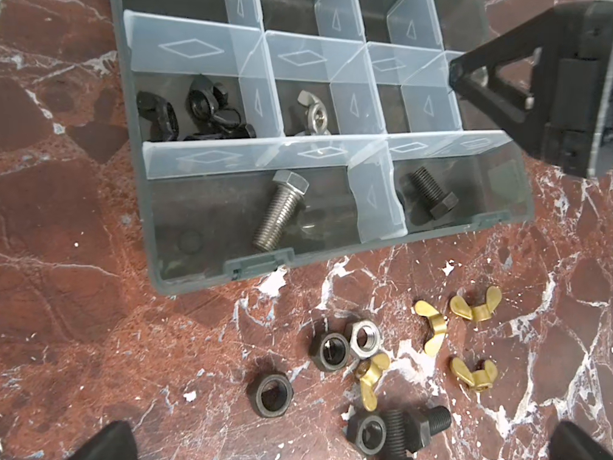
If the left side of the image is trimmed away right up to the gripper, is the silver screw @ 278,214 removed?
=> Yes.
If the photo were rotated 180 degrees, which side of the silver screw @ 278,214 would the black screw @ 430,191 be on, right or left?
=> Left.
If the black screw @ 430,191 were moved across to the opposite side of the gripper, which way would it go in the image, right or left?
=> Left.
